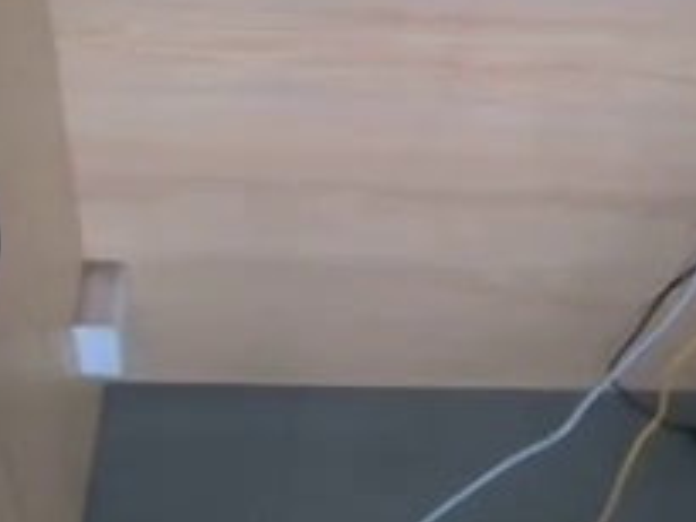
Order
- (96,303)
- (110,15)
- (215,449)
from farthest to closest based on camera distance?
1. (215,449)
2. (96,303)
3. (110,15)

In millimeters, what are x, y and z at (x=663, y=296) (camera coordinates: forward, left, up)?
(1196, -336, -39)

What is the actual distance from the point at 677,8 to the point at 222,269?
50.0cm

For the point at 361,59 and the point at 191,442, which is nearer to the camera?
the point at 361,59

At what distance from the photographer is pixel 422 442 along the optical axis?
49.52 inches

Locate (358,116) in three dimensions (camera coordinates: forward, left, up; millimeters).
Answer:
(1000, -11, 127)

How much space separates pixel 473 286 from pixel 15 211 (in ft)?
1.703

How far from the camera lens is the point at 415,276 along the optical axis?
3.801 ft

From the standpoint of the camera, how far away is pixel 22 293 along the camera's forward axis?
0.837 meters

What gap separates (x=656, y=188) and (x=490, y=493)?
38.1cm

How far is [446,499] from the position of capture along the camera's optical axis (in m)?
1.218

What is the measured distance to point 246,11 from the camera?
0.911m

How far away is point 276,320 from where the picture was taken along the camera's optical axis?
3.946 feet

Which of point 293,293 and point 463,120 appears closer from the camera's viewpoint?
point 463,120

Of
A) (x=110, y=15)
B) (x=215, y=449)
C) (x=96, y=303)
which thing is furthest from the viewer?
(x=215, y=449)

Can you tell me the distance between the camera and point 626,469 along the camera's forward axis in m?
1.253

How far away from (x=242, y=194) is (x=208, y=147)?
6.6 centimetres

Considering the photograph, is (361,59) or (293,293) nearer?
(361,59)

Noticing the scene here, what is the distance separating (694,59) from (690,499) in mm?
519

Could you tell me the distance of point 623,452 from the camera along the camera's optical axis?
1.264 metres

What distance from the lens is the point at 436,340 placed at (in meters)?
1.236

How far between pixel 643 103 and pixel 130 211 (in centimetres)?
48.3

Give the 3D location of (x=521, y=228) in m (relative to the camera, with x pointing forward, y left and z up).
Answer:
(1.112, -0.172, 0.031)
